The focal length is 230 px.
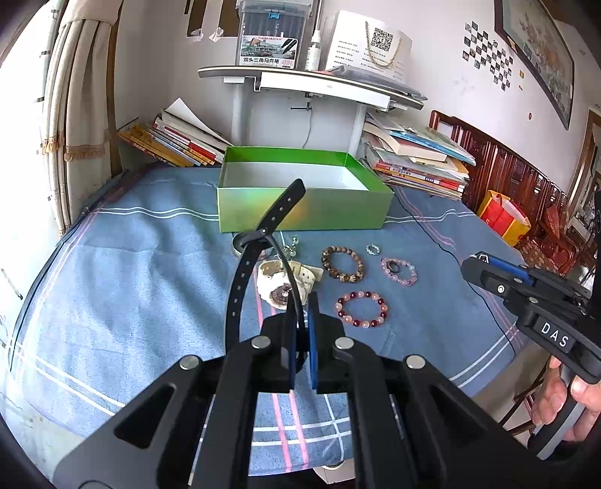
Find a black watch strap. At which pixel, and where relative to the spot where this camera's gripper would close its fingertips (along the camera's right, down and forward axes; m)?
(250, 260), offset (-0.025, -0.024, -0.013)

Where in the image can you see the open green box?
[301,211]

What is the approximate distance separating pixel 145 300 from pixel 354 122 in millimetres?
710

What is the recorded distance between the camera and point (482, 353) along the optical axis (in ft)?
0.658

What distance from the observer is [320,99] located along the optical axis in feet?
1.948

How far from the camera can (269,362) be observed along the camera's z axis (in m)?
0.069

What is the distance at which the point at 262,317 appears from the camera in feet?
0.746

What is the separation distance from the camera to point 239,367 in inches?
2.36

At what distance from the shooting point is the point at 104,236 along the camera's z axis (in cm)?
27.5

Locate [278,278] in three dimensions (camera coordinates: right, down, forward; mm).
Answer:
(-21, 39, 225)

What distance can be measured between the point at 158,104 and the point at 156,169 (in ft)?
0.736

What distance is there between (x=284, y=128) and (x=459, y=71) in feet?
2.470

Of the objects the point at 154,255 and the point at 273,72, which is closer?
the point at 154,255

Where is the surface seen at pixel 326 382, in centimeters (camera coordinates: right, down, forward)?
(0.8, 4.4, 6.1)

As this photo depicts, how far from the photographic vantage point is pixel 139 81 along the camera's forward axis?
1.351ft

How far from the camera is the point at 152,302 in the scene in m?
0.212

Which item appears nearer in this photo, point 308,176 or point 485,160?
point 308,176

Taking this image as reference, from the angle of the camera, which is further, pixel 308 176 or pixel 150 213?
pixel 308 176

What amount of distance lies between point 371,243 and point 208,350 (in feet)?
0.918
